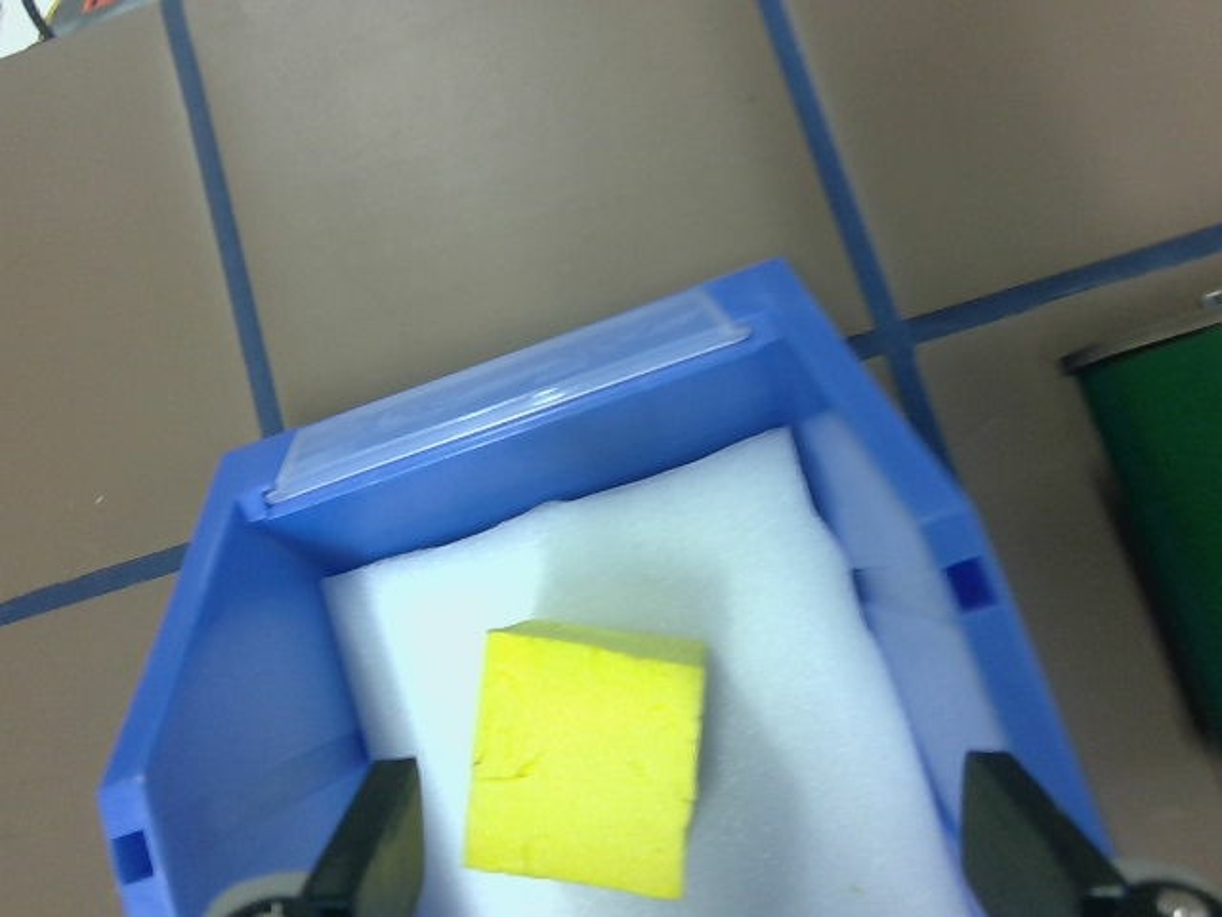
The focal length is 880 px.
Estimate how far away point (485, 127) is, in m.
0.353
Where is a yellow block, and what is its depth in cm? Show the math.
Position in the image: (587, 734)
Endpoints: (476, 743), (696, 771)
Size in the image = √((696 - 476)² + (771 - 743)²) = 222 px
Physical size ≈ 5.7 cm
Distance from the camera = focal length × physical size / size in the image = 880 × 5.7 / 222 = 22.6 cm
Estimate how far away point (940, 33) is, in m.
0.333
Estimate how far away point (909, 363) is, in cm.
31.9
